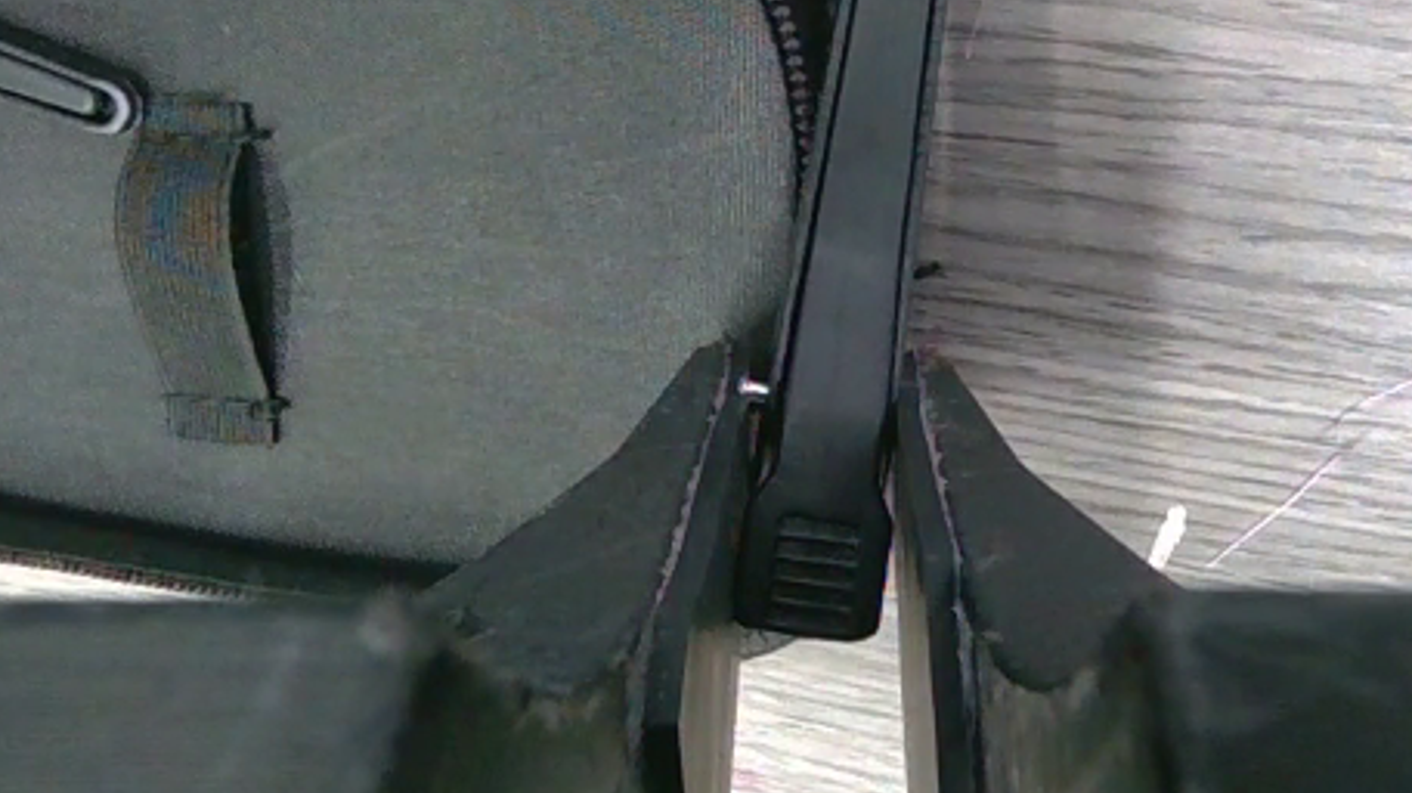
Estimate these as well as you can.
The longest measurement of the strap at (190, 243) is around 4.5 cm.
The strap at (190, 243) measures 1.8 cm across.
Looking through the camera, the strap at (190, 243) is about 16.2 cm away.
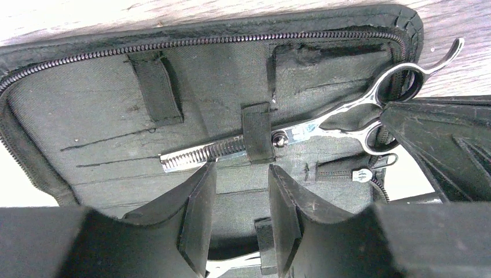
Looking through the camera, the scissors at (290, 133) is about 14.4 cm away.
